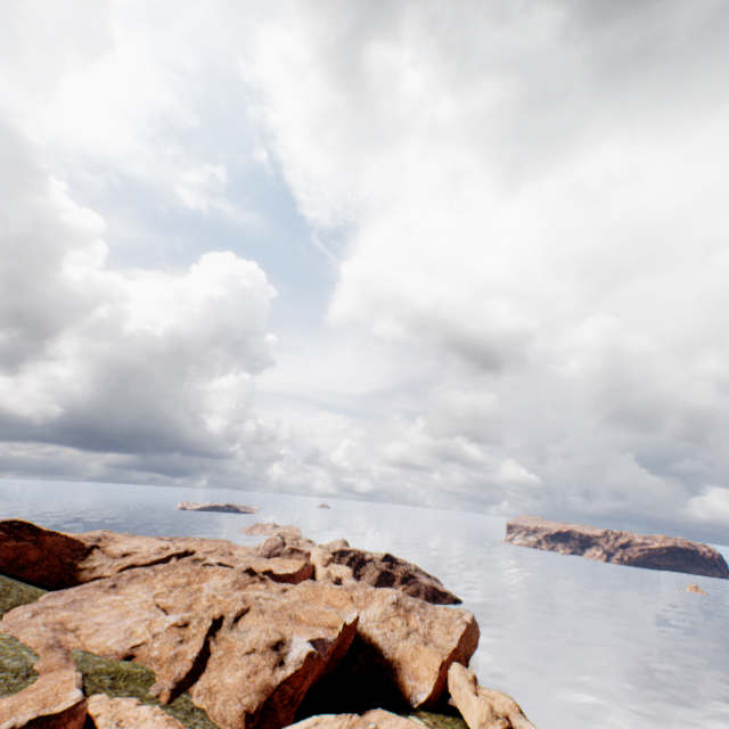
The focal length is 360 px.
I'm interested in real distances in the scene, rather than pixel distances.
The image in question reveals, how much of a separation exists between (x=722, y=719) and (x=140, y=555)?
97530 mm

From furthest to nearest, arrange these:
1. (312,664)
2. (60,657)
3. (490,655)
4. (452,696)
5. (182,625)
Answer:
1. (490,655)
2. (452,696)
3. (182,625)
4. (312,664)
5. (60,657)

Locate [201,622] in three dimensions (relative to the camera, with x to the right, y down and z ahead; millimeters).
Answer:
(-17755, 28025, 39594)

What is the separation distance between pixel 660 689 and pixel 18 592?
94126mm

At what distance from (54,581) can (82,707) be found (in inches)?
1790

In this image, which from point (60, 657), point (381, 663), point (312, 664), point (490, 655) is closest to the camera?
point (60, 657)

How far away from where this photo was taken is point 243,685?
3166 centimetres

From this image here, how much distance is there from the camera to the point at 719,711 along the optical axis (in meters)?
54.7

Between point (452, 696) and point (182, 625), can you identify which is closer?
point (182, 625)

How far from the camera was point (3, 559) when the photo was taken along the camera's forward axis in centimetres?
5034

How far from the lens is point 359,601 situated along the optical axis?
67875 mm

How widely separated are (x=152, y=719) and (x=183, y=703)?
9.14 m

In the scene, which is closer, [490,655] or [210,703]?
[210,703]

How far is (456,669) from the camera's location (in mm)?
48812

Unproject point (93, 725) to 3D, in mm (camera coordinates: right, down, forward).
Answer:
(-17198, 22918, 23172)

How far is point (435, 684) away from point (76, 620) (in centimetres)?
4287

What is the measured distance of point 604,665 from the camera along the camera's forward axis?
66125 millimetres

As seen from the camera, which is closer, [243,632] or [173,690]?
[173,690]

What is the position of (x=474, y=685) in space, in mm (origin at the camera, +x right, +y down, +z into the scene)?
(14173, 41345, 47000)

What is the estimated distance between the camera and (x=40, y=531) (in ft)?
183

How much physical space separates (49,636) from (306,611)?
27.2 meters

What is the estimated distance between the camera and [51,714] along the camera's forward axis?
1991cm

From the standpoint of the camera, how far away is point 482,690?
46.8 metres
